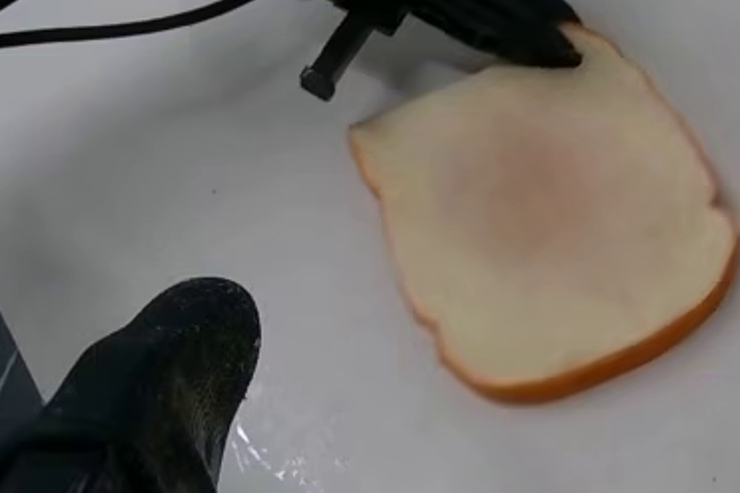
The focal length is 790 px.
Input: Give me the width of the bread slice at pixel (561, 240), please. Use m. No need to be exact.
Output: about 0.10 m
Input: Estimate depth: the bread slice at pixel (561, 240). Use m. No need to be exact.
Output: about 0.25 m
